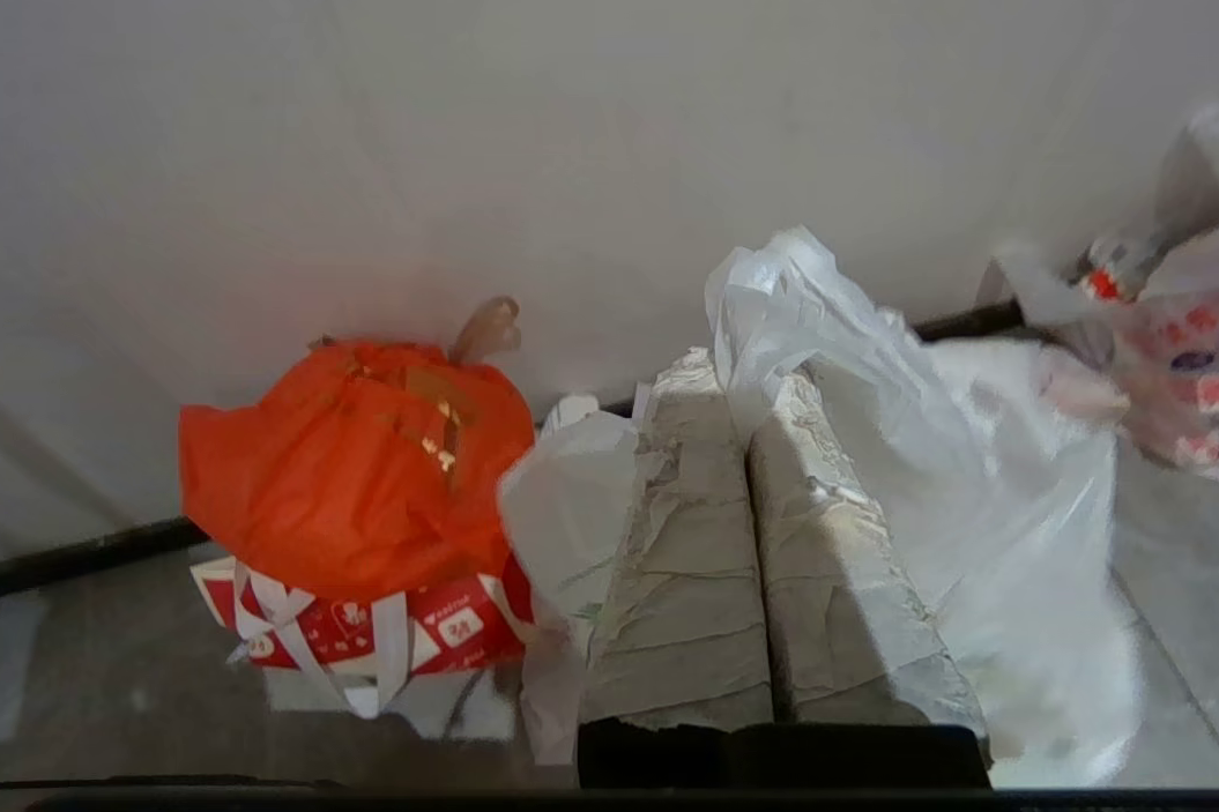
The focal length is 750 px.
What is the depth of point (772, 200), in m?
0.631
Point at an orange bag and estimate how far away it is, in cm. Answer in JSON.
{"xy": [342, 474], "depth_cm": 50.2}
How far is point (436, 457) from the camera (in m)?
0.540
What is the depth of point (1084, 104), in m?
0.643
